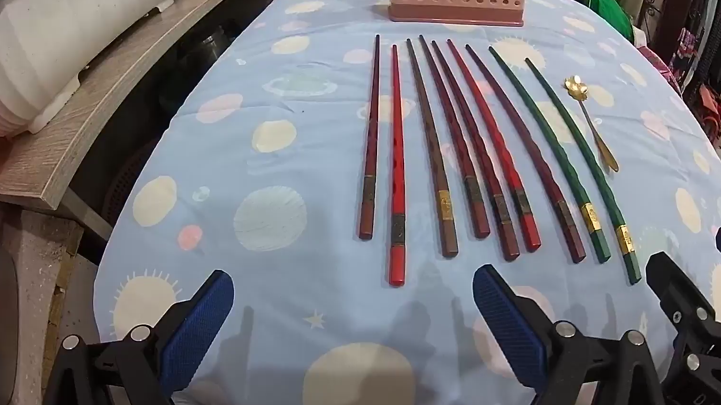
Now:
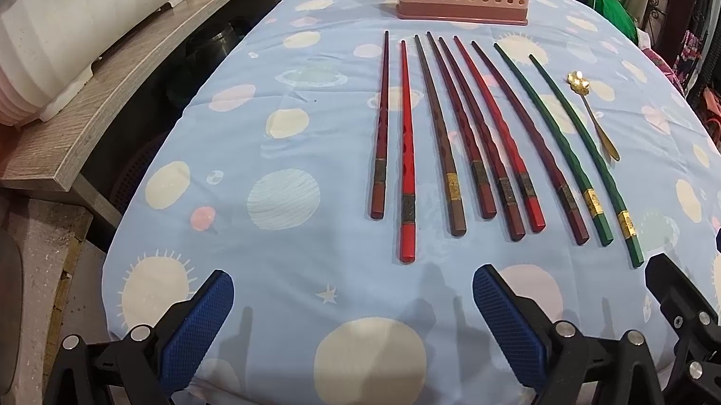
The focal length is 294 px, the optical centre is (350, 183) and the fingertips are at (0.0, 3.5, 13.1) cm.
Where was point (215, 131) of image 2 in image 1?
[202, 145]
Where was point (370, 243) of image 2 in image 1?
[358, 266]
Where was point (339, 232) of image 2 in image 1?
[325, 254]
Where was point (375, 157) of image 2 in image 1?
[364, 174]
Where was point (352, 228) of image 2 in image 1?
[340, 250]
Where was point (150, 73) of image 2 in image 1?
[136, 82]
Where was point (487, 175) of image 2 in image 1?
[481, 191]
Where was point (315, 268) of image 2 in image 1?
[301, 293]
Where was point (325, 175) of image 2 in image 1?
[312, 193]
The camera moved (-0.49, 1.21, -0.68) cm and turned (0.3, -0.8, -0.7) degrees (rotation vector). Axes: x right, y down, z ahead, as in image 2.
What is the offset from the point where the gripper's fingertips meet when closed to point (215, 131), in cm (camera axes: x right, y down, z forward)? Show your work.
Same point in image 1: (202, 145)
Lens distortion: large, but it mostly cancels out here
With the camera's turn undone = (202, 145) rotated by (-0.3, 0.8, 0.7) degrees = (208, 145)
Shift in y = 145 - 131 = 14 px
Pixels from centre = 145 - 183 = -38 px
Depth = (focal length * move down - pixels from centre * move ahead) / shift = (294 * 1.21 - (-38) * (-0.68)) / 14 = (355.74 - 25.84) / 14 = 329.9 / 14 = 23.6 cm
Right of the camera ~ -11.8 cm
Down from the camera ~ -4.5 cm
From the fingertips = (right, down, depth) - fingertips = (-11.8, -4.5, 23.6) - (0.0, 3.5, 13.1) = (-11.8, -8.0, 10.5) cm
Between the fingers? no
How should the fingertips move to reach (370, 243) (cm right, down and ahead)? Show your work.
Same point in image 1: (358, 266)
Lens distortion: small
With the camera's turn undone = (358, 266) rotated by (-0.3, 0.8, 0.7) degrees = (361, 268)
Shift in y = 268 - 243 = 25 px
Pixels from centre = 268 - 183 = 85 px
Depth = (focal length * move down - pixels from centre * move ahead) / shift = (294 * 1.21 - 85 * (-0.68)) / 25 = (355.74 - (-57.8)) / 25 = 413.54 / 25 = 16.5 cm
Right of the camera = (x - centre x) * depth / focal length = (370 - 350) * 16.5 / 294 = 1.1 cm
Down from the camera = (y - centre y) * depth / focal length = (243 - 183) * 16.5 / 294 = 3.4 cm
From the fingertips = (right, down, depth) - fingertips = (1.1, 3.4, 16.5) - (0.0, 3.5, 13.1) = (1.1, -0.1, 3.4) cm
Between the fingers? no
